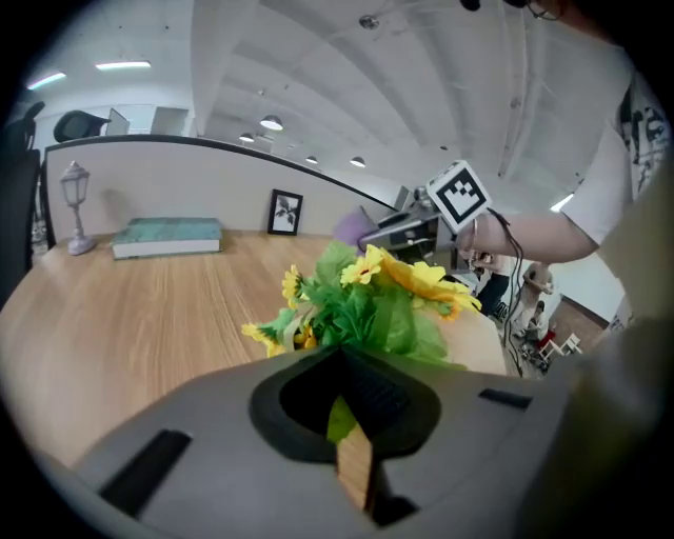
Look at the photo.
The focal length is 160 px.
From the lens, the spot at 226,342 is about 6.2 inches away.
The spot at 226,315 is at a depth of 7.5 inches.
Out of the spot at 295,370 and the spot at 249,274, closest to the camera is the spot at 295,370.
As far as I can tell, the spot at 424,343 is 3.7 inches from the camera.
The depth at the spot at 462,243 is 7.1 inches.
